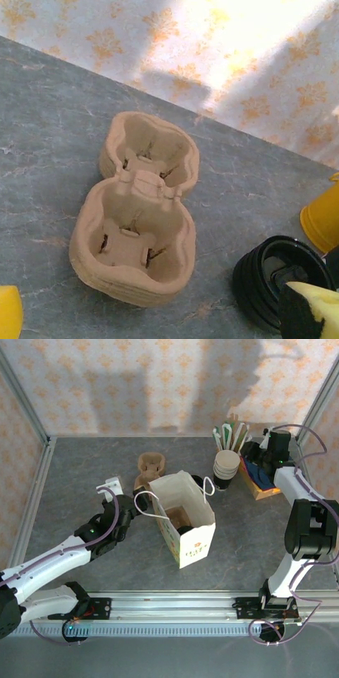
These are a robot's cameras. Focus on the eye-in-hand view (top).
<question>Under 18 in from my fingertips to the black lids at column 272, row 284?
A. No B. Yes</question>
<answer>B</answer>
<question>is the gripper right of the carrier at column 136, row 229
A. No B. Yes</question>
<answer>B</answer>
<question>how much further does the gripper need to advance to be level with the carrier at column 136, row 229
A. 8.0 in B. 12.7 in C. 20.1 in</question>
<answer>A</answer>
